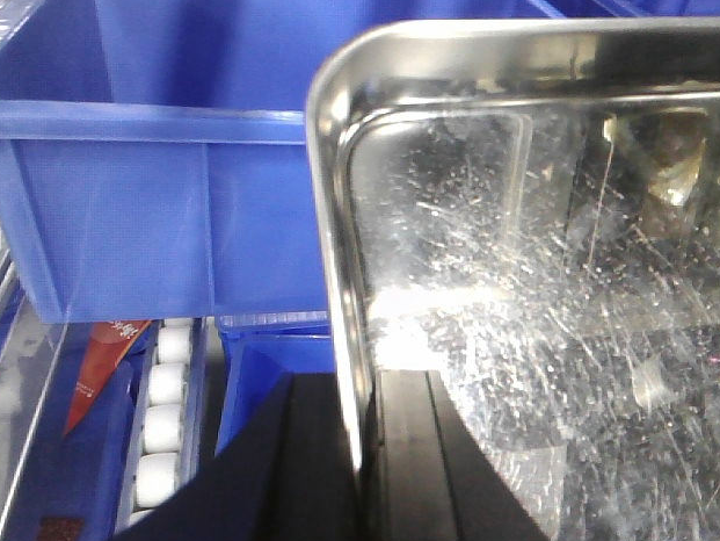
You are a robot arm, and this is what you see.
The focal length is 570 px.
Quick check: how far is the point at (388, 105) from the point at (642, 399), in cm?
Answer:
about 12.5 cm
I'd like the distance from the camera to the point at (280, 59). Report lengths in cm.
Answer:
about 62.1 cm
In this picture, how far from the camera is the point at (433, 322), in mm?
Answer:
about 174 mm
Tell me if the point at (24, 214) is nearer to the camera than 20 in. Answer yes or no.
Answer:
yes
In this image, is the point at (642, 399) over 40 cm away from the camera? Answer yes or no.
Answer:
no
